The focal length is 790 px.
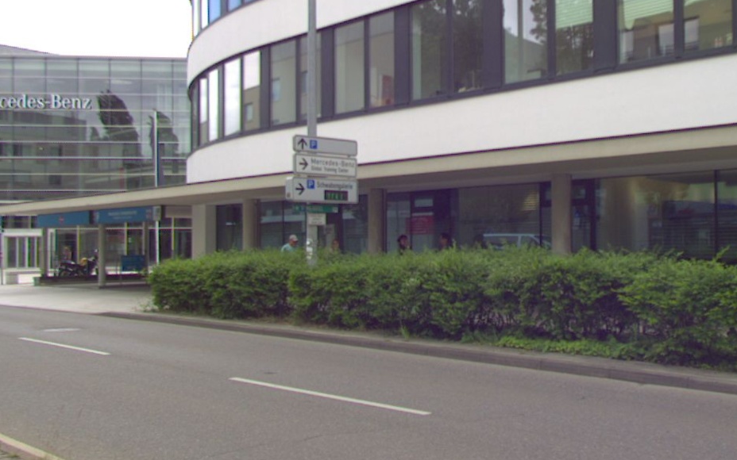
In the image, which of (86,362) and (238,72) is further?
(238,72)

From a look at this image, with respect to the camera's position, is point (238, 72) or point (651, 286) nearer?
point (651, 286)

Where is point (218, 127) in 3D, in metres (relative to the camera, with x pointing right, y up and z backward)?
(-4.51, 3.04, -24.60)

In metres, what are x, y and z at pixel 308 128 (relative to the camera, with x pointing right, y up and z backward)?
(-1.70, 2.87, -23.37)

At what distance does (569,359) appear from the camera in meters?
10.6

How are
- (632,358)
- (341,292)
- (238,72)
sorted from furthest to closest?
(238,72) → (341,292) → (632,358)

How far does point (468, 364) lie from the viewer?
11.3 m

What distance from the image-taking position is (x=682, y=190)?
16760mm

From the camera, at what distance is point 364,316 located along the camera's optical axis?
13.9m

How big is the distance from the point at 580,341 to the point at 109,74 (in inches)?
2380

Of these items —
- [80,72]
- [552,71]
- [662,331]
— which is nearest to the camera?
[662,331]

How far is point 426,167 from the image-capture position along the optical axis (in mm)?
17637

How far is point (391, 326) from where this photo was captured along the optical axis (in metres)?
12.9

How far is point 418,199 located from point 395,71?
474cm

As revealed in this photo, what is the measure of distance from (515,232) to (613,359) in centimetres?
4034

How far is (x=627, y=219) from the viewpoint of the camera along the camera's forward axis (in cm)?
1712

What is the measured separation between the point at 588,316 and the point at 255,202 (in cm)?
1071

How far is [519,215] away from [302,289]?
3685 centimetres

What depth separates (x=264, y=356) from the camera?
1332cm

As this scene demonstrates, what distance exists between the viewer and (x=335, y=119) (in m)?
20.3

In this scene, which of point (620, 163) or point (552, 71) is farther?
point (552, 71)

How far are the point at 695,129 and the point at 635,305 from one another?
15.8 feet

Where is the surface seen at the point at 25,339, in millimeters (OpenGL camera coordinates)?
(-6606, -2072, -16155)
